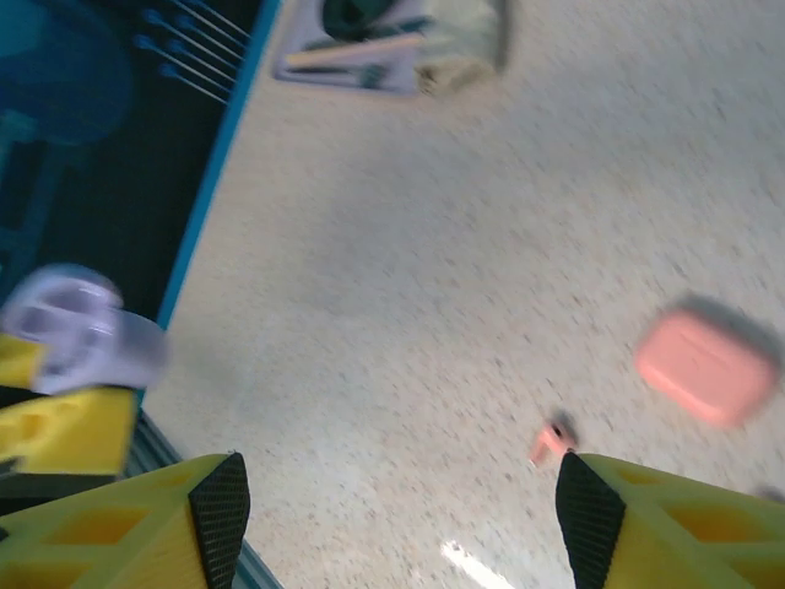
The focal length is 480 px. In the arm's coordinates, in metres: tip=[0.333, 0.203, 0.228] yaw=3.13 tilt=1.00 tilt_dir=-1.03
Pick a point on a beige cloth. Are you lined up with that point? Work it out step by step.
Beige cloth: pixel (459, 52)
Going straight down, the gripper lands at: (669, 468)
Error right in the picture ~ -0.084 m
Error up in the picture ~ 0.309 m
Picture right, in the arm's axes = (cos(yaw), sin(yaw)) = (cos(3.13), sin(3.13)) = (-1.000, 0.012)
Picture up, in the arm's axes = (-sin(yaw), cos(yaw)) = (-0.012, -1.000)
Move = error right * picture right + error up * picture up = -0.084 * (-1.000, 0.012) + 0.309 * (-0.012, -1.000) = (0.080, -0.310) m
New position = tip + move = (0.333, 0.203) + (0.080, -0.310) = (0.413, -0.107) m
Distance to move = sqrt(0.080**2 + (-0.310)**2) = 0.320 m
Lined up (within 0.02 m)? 0.320 >= 0.02, so no
